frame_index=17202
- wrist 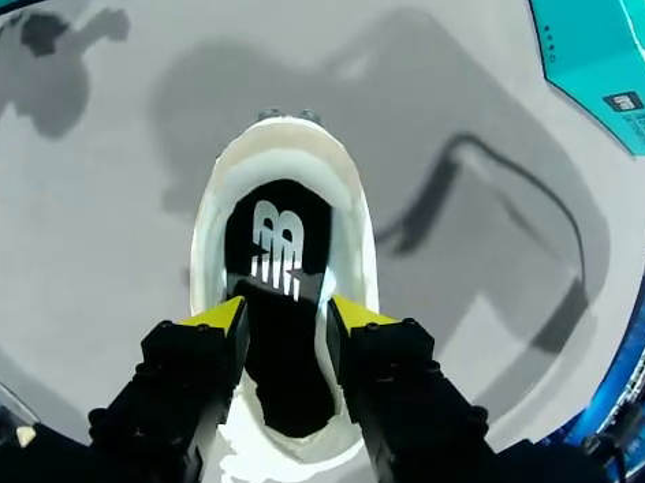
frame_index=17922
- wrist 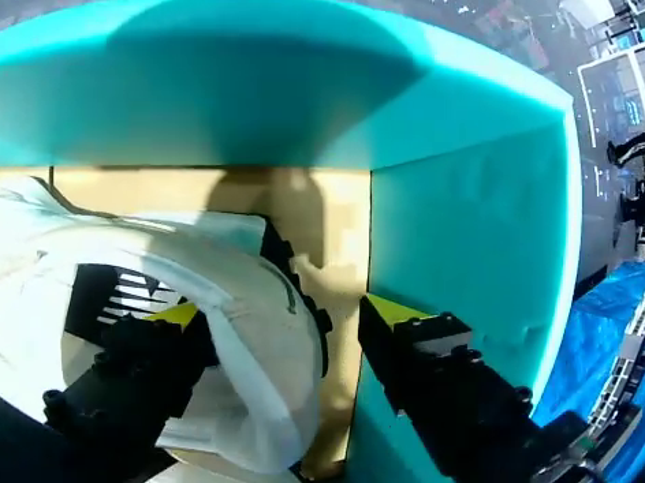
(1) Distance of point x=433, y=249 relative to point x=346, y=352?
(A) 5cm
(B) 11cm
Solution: B
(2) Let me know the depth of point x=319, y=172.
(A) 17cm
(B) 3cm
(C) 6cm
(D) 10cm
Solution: A
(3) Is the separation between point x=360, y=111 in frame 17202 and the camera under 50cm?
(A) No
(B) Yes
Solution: B
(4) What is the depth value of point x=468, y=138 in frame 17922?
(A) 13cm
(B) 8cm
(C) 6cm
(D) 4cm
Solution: B
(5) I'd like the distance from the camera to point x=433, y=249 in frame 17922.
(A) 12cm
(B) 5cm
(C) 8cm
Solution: A
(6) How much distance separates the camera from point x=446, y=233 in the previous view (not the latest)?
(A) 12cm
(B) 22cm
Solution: B
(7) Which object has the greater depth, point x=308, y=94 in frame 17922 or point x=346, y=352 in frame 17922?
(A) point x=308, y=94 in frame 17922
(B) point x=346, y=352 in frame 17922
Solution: B
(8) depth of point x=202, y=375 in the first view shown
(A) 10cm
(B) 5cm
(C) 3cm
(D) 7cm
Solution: D
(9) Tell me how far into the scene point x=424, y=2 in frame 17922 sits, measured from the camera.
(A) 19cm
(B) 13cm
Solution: A
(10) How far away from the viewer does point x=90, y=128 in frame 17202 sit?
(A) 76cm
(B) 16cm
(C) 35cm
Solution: B
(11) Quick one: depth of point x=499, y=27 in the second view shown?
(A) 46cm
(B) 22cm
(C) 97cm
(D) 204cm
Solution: B
